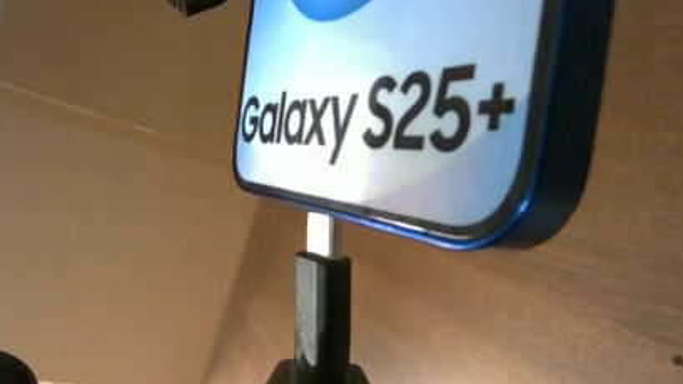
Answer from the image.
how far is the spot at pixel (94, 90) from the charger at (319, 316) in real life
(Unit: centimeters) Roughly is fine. ~74 centimeters
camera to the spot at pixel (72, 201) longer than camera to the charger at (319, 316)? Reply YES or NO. YES
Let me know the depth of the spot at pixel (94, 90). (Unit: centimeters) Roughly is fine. 73 centimeters from the camera.
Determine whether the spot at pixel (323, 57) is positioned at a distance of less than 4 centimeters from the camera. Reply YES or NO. NO
